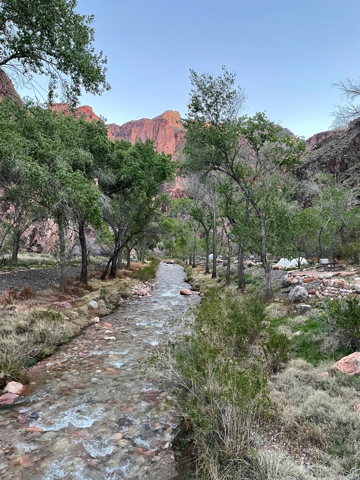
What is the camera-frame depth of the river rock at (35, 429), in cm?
413.7
